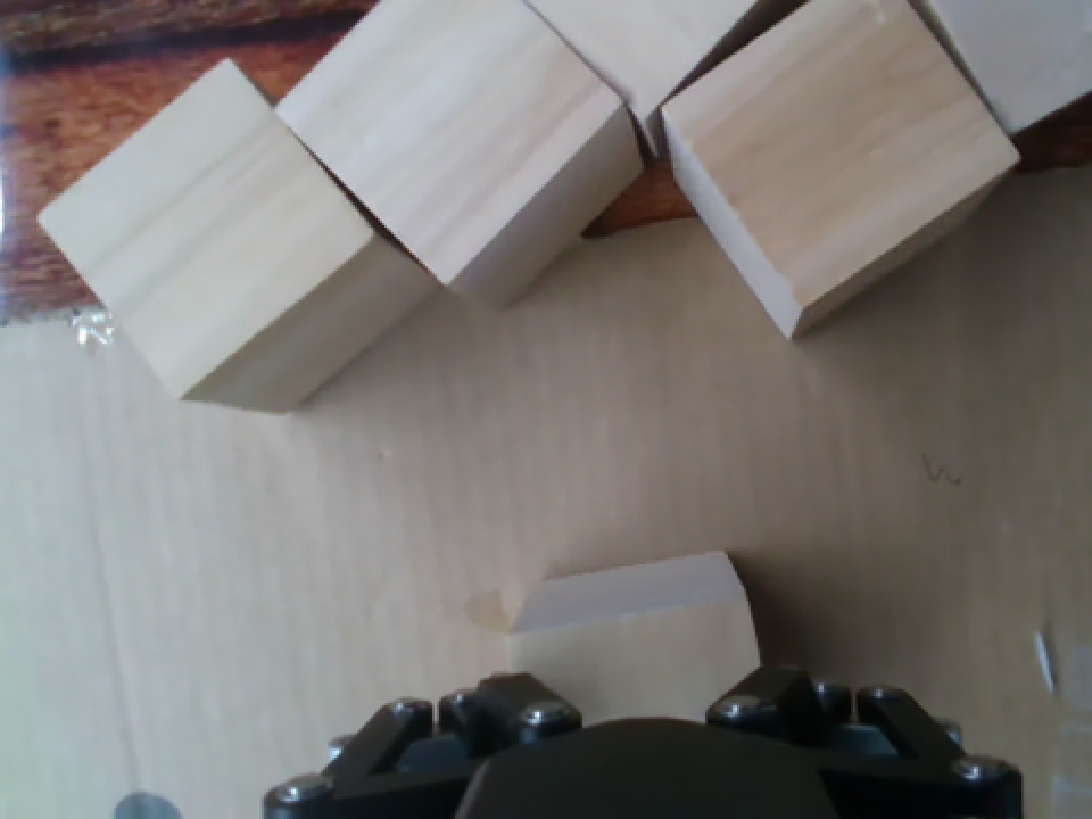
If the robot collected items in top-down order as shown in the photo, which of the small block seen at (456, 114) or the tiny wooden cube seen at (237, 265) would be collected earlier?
the small block
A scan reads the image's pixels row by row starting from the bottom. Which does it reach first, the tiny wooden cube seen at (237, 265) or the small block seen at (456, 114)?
the tiny wooden cube
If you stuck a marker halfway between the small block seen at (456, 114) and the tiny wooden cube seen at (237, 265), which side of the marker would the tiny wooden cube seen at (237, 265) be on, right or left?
left
